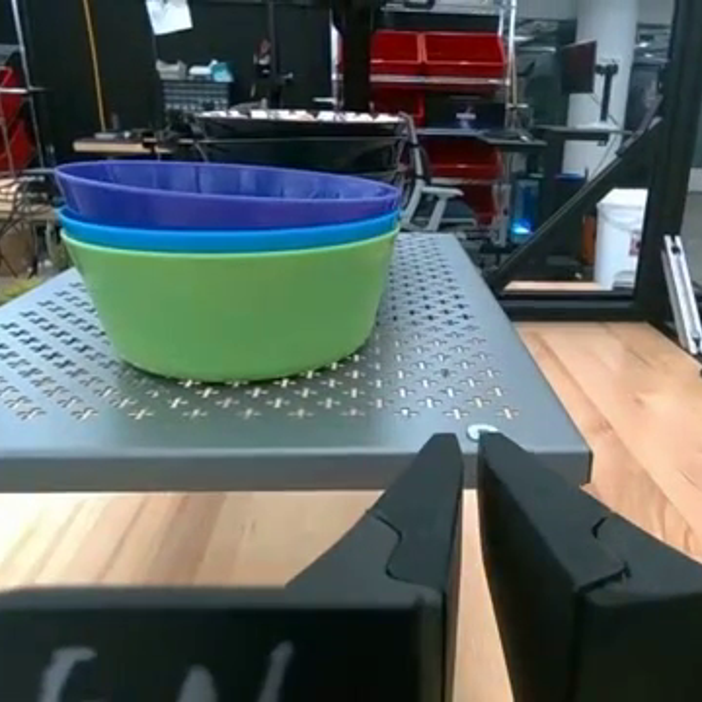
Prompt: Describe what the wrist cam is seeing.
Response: A stack of purple, blue and green bowls sits on a grey perforated stand over a wooden surface, with black gripper fingers in front and a cluttered workshop behind.

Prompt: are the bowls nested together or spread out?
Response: Nested in a stack

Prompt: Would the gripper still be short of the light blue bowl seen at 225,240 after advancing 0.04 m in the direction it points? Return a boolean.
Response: True

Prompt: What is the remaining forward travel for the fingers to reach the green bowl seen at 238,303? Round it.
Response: 0.09 m.

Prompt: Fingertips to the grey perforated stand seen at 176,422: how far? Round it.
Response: 0.11 m.

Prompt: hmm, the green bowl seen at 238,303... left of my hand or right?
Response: Left.

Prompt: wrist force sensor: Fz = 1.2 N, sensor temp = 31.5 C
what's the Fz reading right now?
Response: 1.2 N

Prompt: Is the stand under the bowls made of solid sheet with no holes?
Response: No, its top is perforated with lots of small cross-shaped holes.

